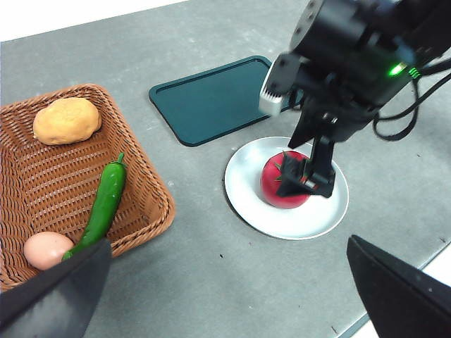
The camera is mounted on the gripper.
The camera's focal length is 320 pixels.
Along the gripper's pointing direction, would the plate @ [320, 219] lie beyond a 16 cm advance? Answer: yes
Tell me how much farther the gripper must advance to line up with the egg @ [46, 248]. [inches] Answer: 8.0
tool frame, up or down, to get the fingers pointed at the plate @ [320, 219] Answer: down
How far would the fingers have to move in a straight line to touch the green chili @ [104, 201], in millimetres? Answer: 333
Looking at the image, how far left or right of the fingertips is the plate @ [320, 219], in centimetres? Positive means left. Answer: -12.9
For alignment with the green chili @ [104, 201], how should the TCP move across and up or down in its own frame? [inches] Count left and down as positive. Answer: [6.4, 4.4]
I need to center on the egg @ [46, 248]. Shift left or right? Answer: left
